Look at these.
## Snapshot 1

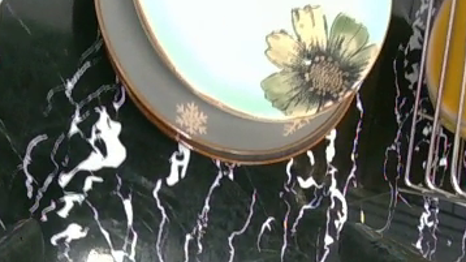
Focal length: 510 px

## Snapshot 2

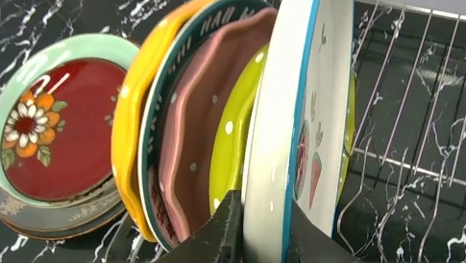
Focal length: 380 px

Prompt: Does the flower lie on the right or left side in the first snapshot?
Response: Right

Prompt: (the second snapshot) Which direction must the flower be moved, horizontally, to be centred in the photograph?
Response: Right

